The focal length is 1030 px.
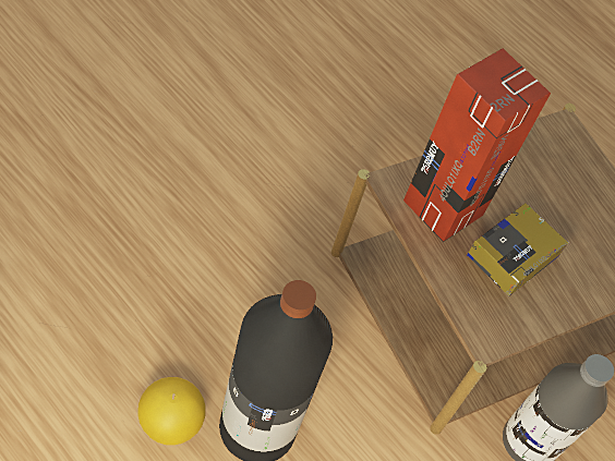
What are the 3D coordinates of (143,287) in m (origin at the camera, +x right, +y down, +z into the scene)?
(-0.197, 0.068, 1.228)

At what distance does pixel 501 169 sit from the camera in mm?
1058

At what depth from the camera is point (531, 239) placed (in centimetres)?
110.6

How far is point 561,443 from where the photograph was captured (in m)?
1.114

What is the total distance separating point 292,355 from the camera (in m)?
0.927

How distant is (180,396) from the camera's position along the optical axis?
108.8 cm

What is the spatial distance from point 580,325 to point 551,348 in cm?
17.5

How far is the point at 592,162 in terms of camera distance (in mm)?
1219

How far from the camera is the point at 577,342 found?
1273 millimetres

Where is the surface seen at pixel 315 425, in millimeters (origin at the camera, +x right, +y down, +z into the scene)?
(9, 223, 1168)

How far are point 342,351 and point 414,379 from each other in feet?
0.299

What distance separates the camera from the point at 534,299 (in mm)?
1103

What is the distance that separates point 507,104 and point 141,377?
51.5cm

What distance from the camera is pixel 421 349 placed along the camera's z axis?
1233 millimetres

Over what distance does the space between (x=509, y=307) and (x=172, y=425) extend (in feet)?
1.242

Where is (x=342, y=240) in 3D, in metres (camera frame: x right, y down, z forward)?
(0.043, 0.012, 1.261)
